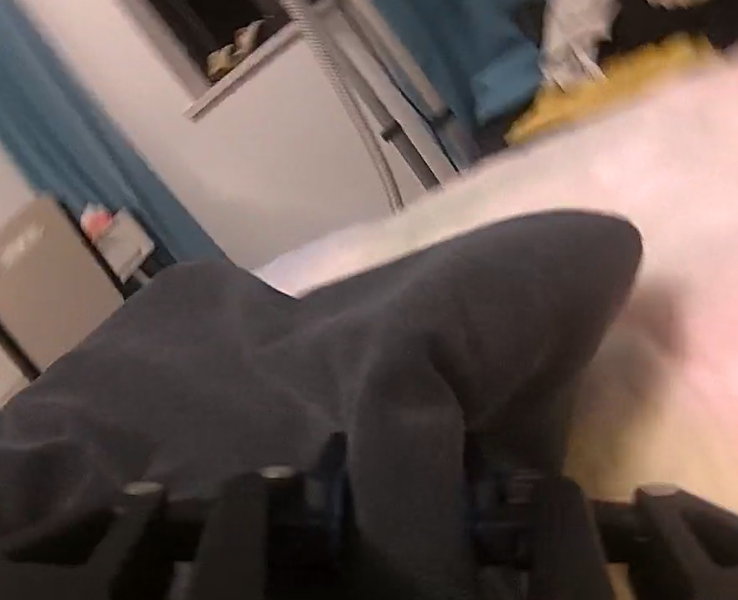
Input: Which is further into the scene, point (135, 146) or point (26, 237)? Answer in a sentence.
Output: It's point (135, 146).
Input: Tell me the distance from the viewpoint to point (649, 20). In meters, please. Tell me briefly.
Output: 0.80 meters or so.
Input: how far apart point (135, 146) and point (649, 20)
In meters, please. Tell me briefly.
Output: Around 1.57 meters, point to point.
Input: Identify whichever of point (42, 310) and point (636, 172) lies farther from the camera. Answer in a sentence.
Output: Point (42, 310) is more distant.
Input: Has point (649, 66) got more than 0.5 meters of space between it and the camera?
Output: Yes
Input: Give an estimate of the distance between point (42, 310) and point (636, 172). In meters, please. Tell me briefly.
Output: Roughly 1.23 meters.
